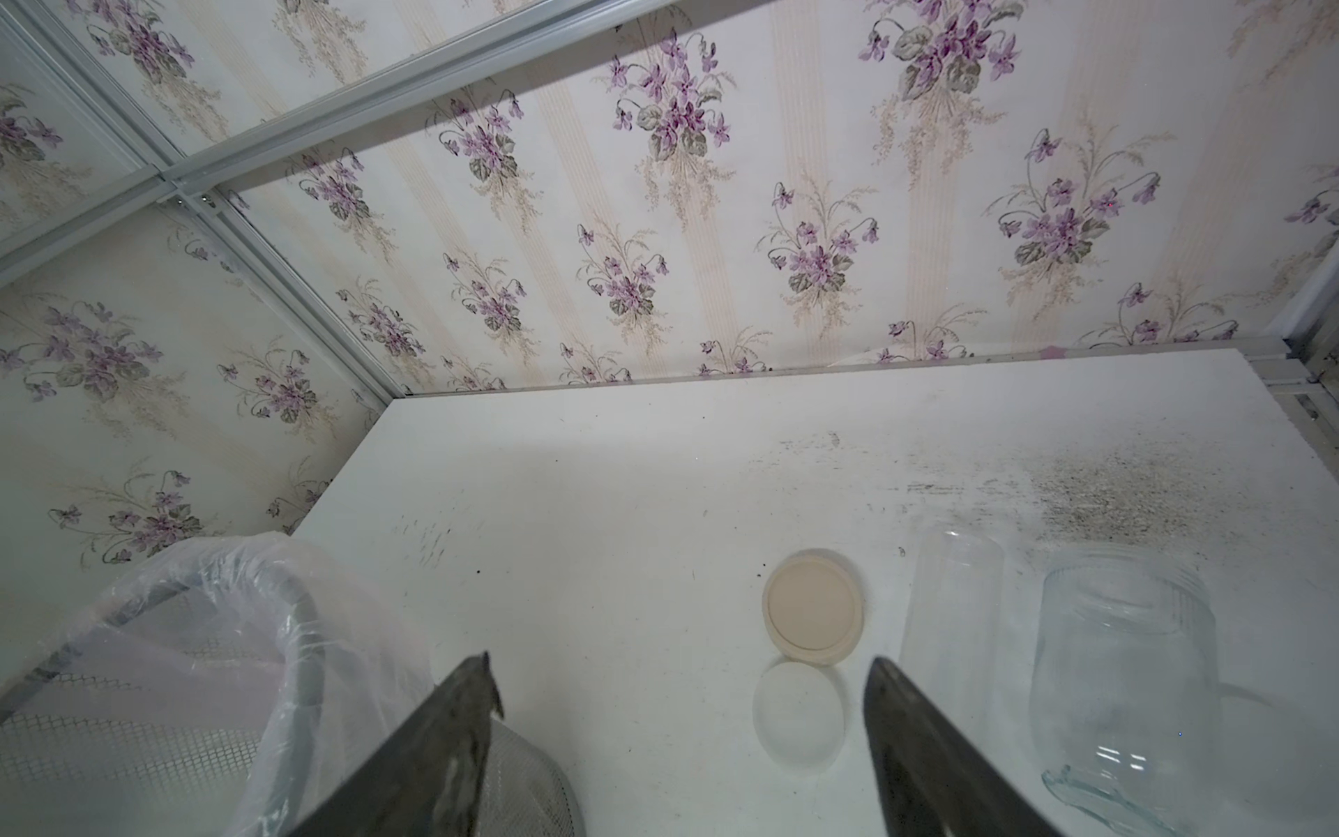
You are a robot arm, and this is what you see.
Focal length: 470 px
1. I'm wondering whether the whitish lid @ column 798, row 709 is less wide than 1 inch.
nope
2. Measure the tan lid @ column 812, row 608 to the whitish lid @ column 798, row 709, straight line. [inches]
Close to 2.8 inches.
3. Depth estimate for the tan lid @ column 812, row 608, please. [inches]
About 15.5 inches.
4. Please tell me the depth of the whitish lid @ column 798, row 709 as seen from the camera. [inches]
The camera is 14.0 inches from the whitish lid @ column 798, row 709.
